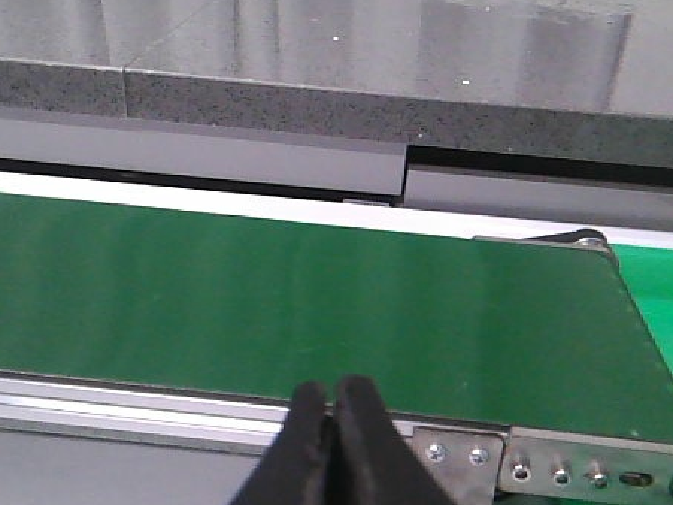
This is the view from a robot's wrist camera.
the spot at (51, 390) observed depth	28 cm.
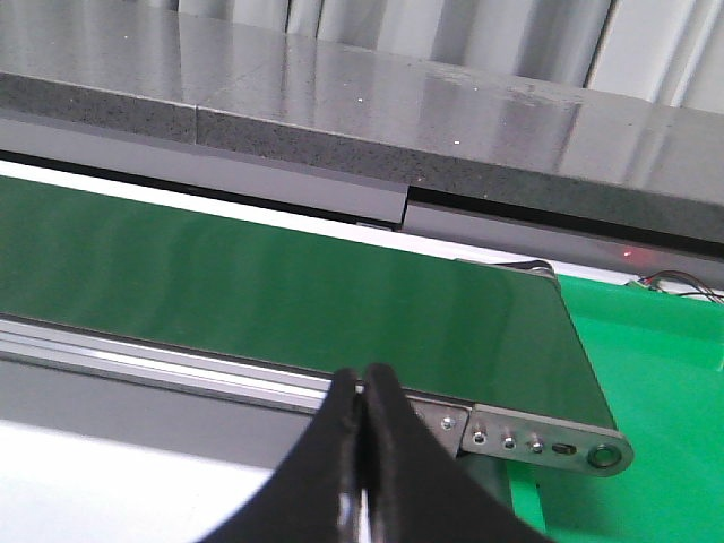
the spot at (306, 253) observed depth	38 cm.
